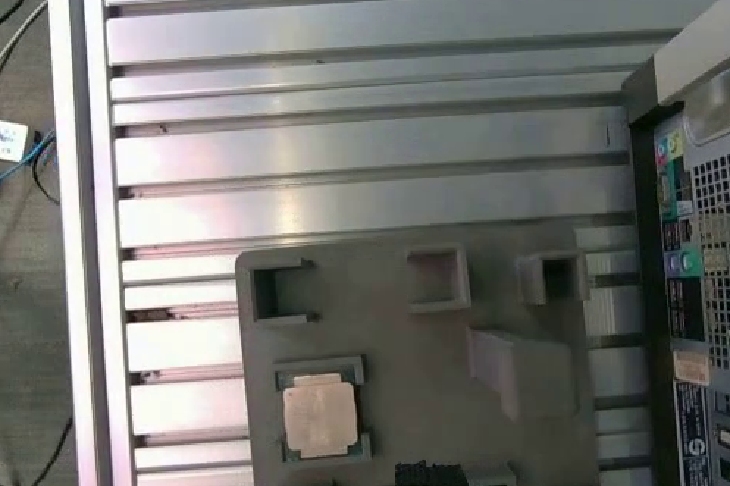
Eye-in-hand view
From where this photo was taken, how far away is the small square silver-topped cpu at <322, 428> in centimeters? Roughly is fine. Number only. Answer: 35
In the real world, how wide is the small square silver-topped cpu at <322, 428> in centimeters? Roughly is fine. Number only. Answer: 4
